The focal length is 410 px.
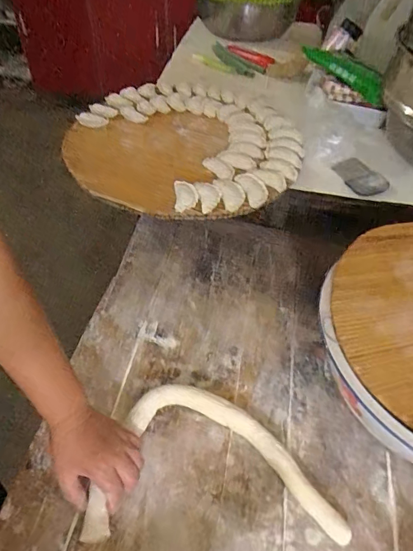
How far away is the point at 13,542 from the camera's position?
0.474 meters

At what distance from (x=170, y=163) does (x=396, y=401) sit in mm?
516

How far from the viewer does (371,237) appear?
627 mm

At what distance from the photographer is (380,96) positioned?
2.668 ft

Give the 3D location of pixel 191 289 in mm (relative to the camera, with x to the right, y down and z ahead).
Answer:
(-26, 24, 728)

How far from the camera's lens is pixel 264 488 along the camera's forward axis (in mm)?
525

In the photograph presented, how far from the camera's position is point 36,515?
1.608 ft

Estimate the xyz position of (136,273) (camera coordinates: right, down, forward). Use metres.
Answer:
(-0.128, -0.004, 0.744)

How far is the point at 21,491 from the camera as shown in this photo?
0.504 metres

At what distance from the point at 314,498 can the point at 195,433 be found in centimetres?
17.1

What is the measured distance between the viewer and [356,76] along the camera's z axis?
2.746 ft

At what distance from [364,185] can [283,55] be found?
0.493m

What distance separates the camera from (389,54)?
2.551 feet

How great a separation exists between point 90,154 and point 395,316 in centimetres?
58.3

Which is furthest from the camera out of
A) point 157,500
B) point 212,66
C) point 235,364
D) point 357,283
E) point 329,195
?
point 212,66

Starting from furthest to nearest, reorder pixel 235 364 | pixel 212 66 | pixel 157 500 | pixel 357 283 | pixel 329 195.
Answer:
pixel 212 66, pixel 329 195, pixel 235 364, pixel 357 283, pixel 157 500

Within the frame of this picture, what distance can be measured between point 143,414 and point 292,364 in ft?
0.790

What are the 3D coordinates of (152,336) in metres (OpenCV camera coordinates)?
(-0.087, 0.099, 0.662)

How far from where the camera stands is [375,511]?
20.21 inches

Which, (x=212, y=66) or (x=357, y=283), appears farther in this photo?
(x=212, y=66)

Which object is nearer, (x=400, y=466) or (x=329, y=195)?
(x=400, y=466)

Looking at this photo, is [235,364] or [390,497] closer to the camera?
[390,497]

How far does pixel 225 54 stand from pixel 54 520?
1016 mm
